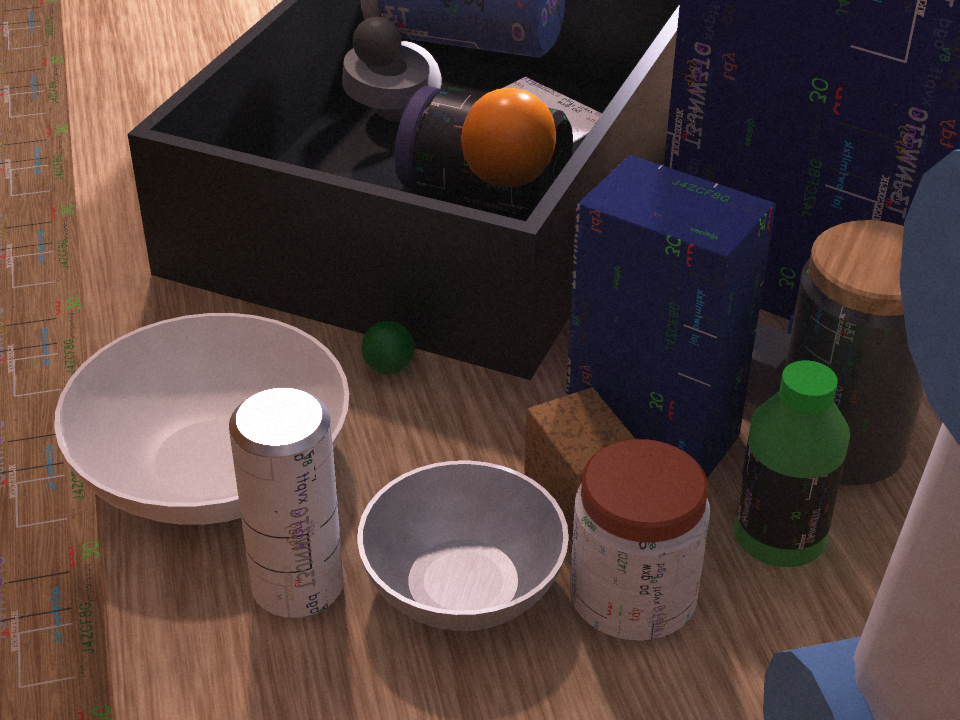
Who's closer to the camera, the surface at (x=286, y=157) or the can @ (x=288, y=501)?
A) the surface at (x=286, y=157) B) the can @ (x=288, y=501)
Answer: B) the can @ (x=288, y=501)
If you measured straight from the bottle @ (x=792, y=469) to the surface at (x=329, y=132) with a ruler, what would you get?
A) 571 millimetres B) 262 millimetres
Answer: A) 571 millimetres
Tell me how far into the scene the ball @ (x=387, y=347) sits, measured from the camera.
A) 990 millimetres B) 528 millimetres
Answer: A) 990 millimetres
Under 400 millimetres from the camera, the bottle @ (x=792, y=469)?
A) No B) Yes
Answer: A) No
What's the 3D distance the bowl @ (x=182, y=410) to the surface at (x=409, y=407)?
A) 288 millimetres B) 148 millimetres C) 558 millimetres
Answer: B) 148 millimetres
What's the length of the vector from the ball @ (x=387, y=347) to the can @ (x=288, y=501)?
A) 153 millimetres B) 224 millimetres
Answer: B) 224 millimetres
